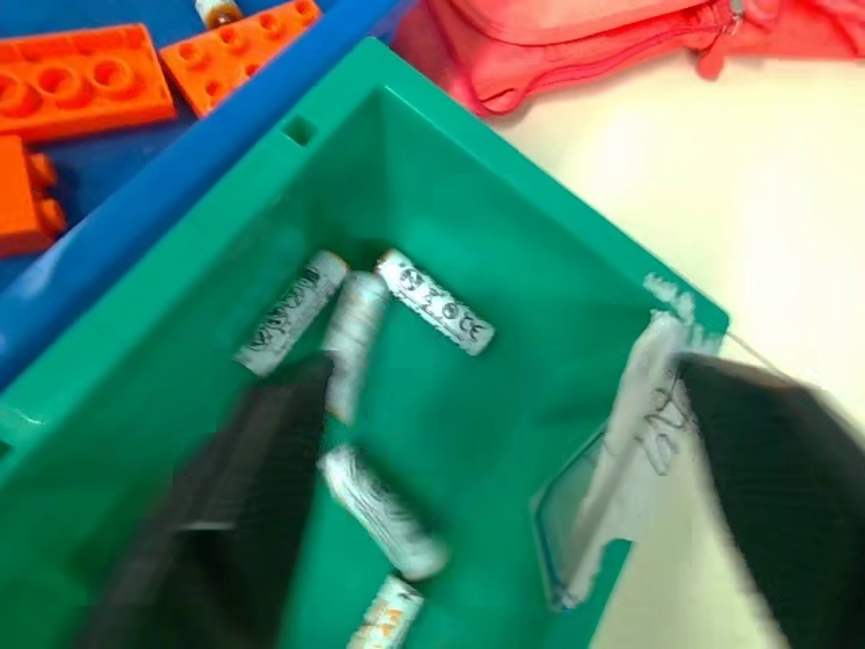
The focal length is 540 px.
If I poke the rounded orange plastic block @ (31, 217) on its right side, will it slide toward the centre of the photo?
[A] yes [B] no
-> [B] no
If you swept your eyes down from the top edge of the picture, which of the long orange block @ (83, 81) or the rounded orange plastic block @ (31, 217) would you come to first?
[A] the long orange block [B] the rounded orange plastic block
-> [A] the long orange block
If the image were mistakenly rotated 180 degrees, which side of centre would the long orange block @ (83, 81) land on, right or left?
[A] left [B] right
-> [B] right
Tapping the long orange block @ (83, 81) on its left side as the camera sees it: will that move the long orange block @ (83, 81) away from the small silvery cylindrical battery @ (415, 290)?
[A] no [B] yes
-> [A] no
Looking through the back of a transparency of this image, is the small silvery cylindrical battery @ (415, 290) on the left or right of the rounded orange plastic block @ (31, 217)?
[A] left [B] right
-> [A] left
